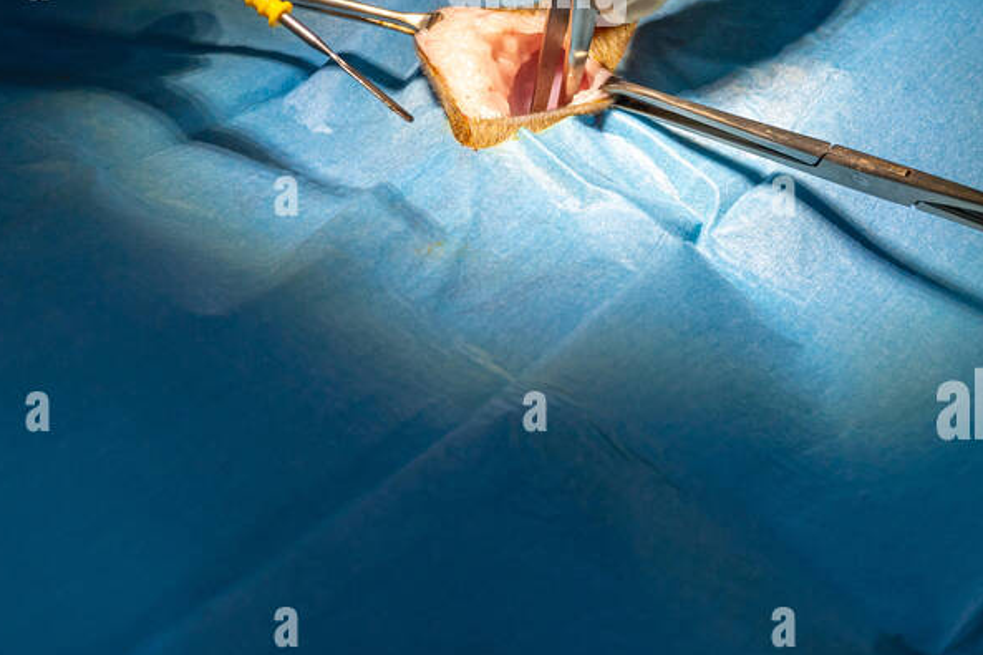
What's the range from the camera to the metal instrument tip seen at (337,60)? In centimetres, please. Roughly is fine. ~42 centimeters
If you measured the metal instrument tip seen at (337,60) with a tape, what would you get along its longest side? In centimetres, please. Roughly is fine. ~3 centimeters
